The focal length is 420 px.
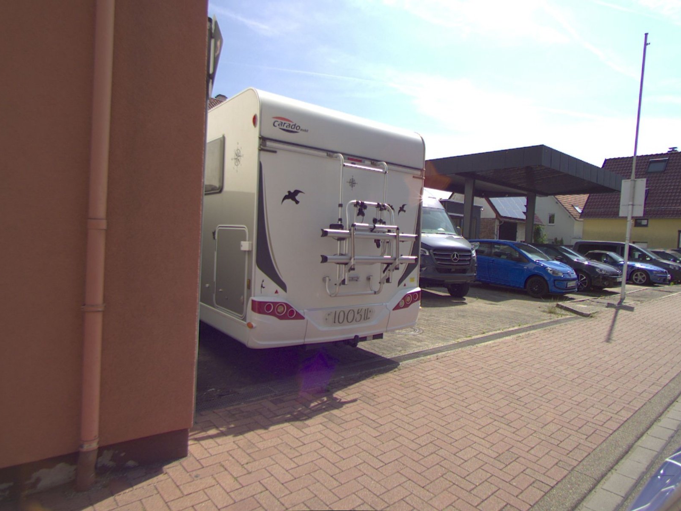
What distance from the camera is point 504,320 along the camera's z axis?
787 centimetres

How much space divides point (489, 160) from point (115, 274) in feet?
44.9

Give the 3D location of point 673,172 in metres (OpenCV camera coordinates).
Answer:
(25.28, -6.05, 32.05)

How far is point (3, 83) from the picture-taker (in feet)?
6.41

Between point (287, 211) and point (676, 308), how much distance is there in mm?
10539

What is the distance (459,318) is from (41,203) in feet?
22.6

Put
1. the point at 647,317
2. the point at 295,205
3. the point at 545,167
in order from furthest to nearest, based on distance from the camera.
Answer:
the point at 545,167, the point at 647,317, the point at 295,205

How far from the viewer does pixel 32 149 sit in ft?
6.73

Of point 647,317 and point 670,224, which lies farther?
point 670,224

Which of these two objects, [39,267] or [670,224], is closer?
[39,267]

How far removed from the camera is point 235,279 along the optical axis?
12.3 feet

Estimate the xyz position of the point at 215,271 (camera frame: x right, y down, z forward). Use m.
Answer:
(-1.07, 0.13, 3.60)

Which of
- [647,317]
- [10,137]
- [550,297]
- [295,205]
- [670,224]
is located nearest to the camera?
[10,137]

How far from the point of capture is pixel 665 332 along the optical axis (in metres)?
7.35

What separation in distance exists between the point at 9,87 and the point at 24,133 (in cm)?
20

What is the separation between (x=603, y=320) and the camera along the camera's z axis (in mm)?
8253

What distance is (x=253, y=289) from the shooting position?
3870 millimetres

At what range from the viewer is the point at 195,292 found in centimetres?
354

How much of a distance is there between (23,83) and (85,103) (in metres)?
0.53

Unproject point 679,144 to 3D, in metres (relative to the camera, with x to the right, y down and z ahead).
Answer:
(27.64, -8.70, 34.37)

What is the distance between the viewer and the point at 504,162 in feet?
45.8

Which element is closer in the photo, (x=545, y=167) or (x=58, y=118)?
(x=58, y=118)

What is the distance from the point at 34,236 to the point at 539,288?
11.0m
